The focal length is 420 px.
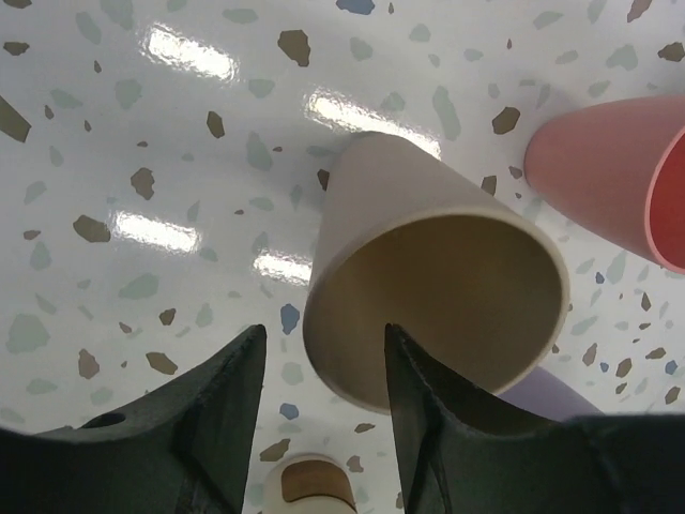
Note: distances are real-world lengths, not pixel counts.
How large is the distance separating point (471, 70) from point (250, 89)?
12.5 cm

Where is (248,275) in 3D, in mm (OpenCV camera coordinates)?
(-61, 9, 254)

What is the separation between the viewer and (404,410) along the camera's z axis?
101mm

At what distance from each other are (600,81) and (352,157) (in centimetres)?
17.0

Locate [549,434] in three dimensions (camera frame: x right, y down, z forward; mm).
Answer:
(19, 16, 38)

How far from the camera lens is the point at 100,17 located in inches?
7.70

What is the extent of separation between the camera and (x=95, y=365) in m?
0.255

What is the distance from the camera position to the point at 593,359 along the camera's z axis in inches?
13.21

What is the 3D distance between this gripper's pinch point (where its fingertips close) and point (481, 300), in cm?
6.5

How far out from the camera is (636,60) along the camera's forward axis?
10.02 inches

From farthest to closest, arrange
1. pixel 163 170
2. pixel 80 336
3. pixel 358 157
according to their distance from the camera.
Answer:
pixel 80 336 > pixel 163 170 > pixel 358 157

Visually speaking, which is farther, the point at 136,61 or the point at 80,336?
the point at 80,336

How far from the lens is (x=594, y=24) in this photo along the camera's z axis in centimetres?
24.2

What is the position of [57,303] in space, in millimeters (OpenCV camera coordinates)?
(-168, 25, 237)

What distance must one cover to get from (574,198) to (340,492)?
0.792ft

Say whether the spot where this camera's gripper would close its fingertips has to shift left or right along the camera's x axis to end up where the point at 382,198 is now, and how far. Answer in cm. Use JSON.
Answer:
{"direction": "right", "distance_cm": 1.8}

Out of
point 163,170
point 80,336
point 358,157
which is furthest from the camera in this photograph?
point 80,336

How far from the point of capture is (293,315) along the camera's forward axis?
26.9cm

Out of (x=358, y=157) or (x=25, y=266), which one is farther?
(x=25, y=266)

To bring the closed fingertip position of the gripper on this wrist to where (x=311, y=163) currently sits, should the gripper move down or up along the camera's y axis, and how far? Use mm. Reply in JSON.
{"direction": "up", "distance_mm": 80}

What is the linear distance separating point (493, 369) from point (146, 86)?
8.22 inches

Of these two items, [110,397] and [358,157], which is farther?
[110,397]

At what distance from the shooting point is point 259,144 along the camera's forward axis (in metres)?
0.229

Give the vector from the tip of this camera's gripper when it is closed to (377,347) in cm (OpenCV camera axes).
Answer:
(1.9, 1.0, 1.8)

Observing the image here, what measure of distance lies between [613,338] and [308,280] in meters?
0.253

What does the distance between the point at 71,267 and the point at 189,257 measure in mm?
64

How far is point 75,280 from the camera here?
0.235m
